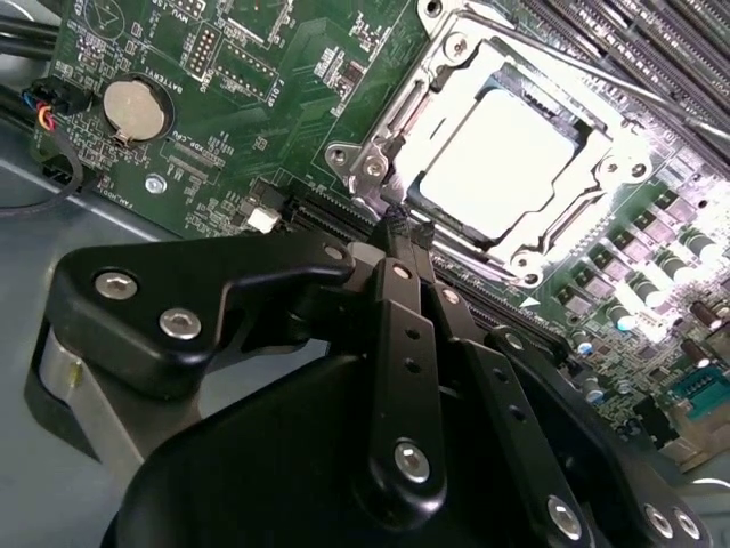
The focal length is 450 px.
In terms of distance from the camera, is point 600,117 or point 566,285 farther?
point 566,285

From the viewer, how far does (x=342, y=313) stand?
4.37 inches

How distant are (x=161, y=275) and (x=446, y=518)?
61mm

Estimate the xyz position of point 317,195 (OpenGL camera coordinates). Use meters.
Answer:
(-0.017, 0.028, -0.169)

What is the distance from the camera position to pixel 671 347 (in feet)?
0.678

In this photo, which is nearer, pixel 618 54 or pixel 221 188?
pixel 618 54

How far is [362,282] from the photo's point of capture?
0.383ft

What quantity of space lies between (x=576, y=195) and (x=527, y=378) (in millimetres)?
87

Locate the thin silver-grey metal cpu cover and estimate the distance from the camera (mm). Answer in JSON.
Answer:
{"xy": [542, 235], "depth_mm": 174}

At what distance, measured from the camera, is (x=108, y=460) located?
68mm

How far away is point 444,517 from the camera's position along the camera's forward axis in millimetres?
65

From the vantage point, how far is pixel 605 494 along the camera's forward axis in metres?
0.083

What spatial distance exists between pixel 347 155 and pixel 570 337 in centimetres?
12.9

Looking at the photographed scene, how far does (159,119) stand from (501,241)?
129 mm

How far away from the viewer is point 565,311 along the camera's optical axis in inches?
7.74

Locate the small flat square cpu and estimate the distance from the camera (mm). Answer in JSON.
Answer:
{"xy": [502, 159], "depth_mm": 154}

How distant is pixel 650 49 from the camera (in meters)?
0.141

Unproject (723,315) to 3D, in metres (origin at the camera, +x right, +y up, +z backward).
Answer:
(0.157, -0.019, -0.195)

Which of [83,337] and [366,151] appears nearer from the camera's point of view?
[83,337]
